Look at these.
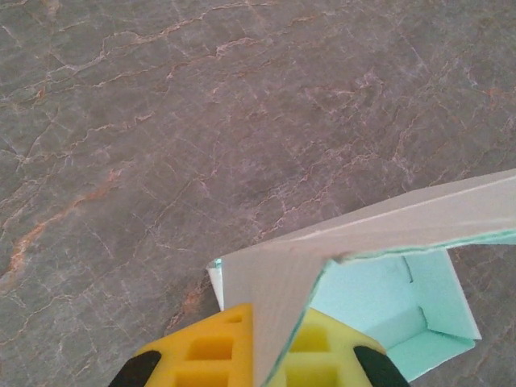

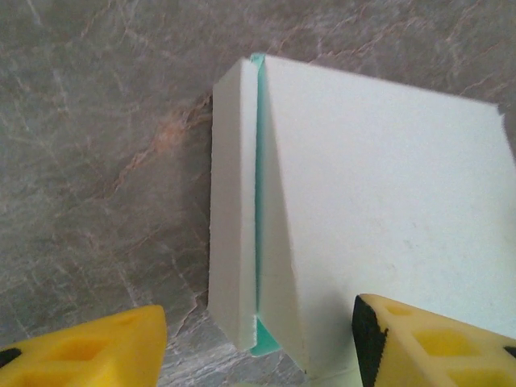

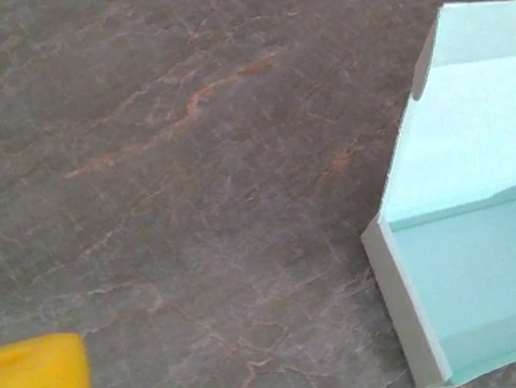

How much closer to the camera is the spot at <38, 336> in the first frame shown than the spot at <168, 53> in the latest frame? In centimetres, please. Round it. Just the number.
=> 21
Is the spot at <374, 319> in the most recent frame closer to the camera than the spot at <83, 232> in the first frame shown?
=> Nope.
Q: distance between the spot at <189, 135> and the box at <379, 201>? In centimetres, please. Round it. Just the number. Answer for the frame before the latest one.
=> 8
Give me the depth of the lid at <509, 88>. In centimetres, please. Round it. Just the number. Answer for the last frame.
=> 27
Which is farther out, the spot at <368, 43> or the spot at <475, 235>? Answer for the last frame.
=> spot at <368, 43>
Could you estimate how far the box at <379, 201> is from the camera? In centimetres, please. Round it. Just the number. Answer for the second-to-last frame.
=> 11
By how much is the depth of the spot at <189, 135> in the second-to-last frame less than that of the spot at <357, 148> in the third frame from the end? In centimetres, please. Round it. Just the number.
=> 14
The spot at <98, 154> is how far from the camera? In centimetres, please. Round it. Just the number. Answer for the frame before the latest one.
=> 12
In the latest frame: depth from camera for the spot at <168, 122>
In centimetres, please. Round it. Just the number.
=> 37
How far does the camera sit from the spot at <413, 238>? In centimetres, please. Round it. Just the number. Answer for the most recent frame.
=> 36
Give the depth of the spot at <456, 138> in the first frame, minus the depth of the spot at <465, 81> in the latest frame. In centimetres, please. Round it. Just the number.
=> 5
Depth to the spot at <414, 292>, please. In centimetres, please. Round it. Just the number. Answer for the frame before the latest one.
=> 11
